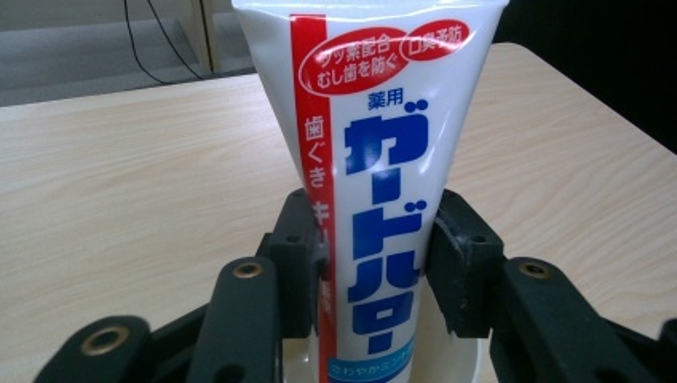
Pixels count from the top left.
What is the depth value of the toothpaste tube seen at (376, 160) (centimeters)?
About 7.7 centimeters from the camera.
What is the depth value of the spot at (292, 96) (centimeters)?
About 7.1 centimeters from the camera.
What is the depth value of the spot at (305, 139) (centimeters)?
About 7.5 centimeters from the camera.
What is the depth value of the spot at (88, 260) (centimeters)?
About 21.8 centimeters from the camera.
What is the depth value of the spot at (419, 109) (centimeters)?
About 7.4 centimeters from the camera.
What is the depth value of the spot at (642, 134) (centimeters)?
About 39.1 centimeters from the camera.
